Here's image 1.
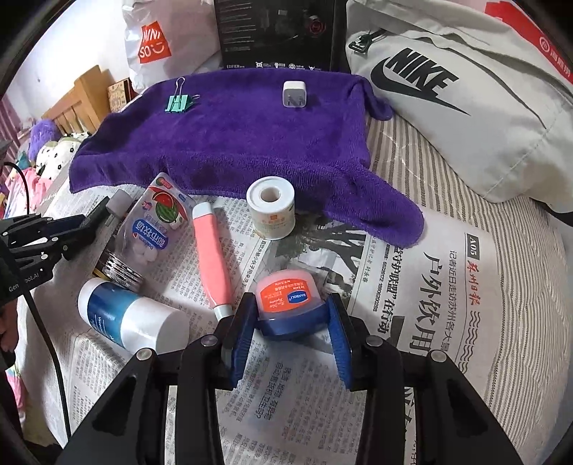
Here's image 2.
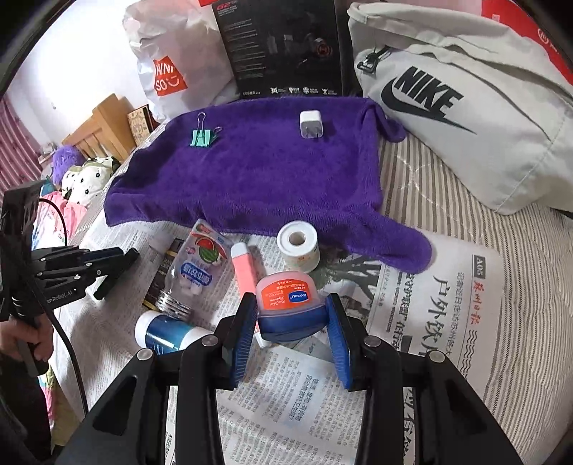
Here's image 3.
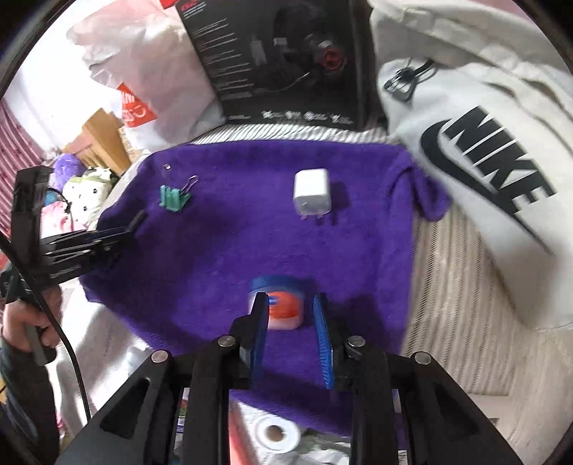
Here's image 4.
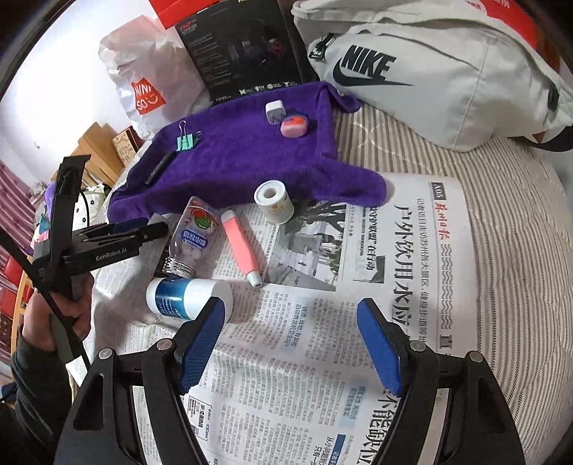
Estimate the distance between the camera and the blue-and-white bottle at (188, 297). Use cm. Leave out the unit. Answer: 14.9
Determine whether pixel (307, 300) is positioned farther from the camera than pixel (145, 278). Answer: No
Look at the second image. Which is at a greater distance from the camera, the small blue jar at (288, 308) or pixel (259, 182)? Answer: pixel (259, 182)
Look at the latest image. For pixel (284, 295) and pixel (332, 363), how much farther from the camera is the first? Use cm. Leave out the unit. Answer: 4.3
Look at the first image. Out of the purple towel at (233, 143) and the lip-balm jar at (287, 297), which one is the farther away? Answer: purple towel
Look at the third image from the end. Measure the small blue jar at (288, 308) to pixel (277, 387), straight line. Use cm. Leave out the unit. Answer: 7.3
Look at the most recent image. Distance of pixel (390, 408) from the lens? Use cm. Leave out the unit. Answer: 10.4
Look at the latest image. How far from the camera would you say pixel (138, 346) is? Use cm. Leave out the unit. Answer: 16.6
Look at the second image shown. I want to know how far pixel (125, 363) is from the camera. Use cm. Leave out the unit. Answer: 13.9
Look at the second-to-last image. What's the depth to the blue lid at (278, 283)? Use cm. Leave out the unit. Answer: 13.5
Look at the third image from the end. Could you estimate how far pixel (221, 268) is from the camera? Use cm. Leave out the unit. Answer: 18.0
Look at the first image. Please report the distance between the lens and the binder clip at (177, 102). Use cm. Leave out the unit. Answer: 23.2
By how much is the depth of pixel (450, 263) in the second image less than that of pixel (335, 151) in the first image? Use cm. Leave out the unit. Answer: 3.8
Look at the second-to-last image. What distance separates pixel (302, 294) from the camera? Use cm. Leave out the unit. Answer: 13.8
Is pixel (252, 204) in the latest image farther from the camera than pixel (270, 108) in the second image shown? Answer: No
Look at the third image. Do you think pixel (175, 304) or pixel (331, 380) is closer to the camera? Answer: pixel (331, 380)
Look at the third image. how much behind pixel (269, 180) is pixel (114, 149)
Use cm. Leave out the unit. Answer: 36.7
